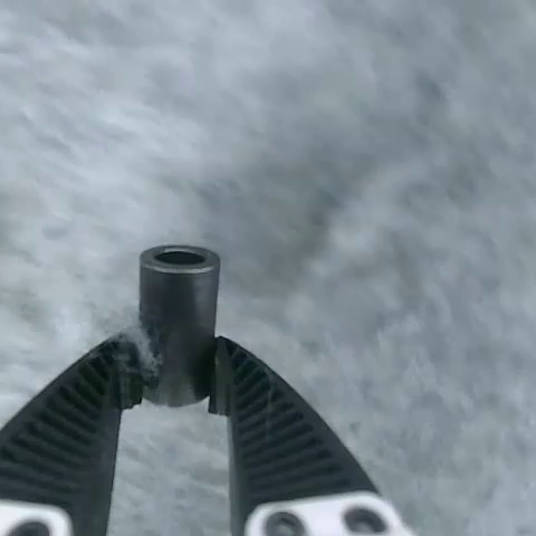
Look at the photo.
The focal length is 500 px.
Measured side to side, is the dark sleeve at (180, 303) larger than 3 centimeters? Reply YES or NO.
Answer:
NO
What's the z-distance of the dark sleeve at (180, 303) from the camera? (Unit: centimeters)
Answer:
roughly 11 centimeters
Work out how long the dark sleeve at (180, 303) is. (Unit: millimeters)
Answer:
roughly 38 millimeters
